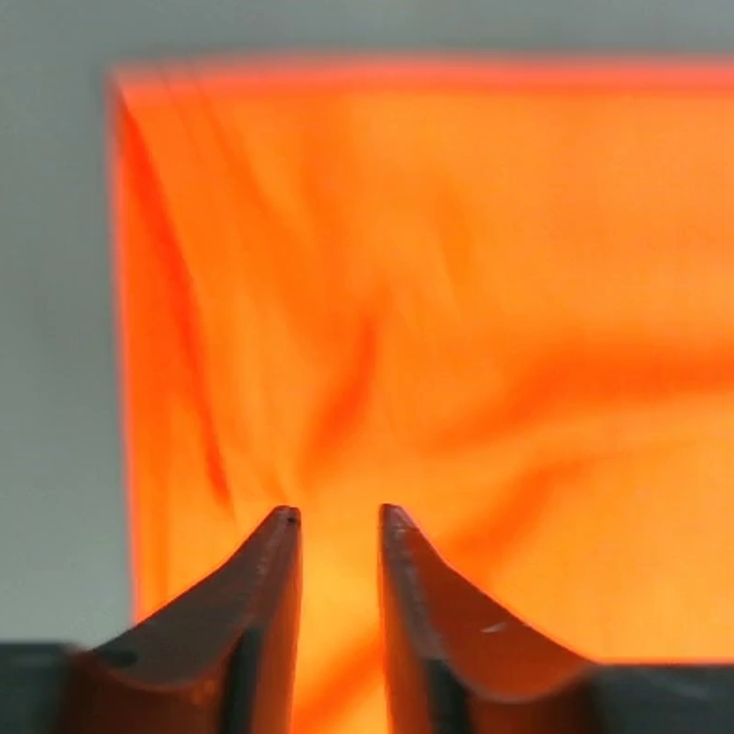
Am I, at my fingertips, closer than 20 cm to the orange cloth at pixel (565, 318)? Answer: Yes
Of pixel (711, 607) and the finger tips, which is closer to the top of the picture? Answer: The finger tips
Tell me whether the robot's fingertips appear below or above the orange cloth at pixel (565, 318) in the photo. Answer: Below
